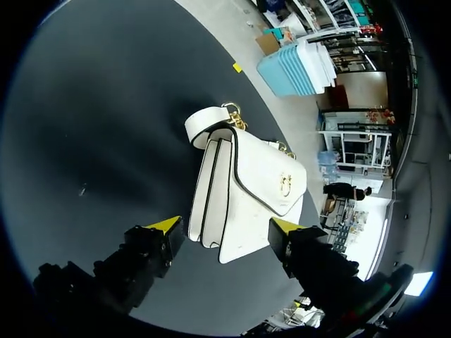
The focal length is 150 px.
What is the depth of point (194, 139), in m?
0.135
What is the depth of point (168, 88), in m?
0.147
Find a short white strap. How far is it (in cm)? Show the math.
Pixel: (198, 124)
Edge pixels: (189, 141), (218, 107)
Apparent span = sqrt((218 - 189)^2 + (141 - 107)^2) = 45 px
Physical span ≈ 4.1 cm
Distance = focal length * physical span / apparent span = 150 * 4.1 / 45 = 13.7 cm
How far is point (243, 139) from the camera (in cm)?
13.7
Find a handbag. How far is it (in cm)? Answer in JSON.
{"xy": [251, 182], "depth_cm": 14.0}
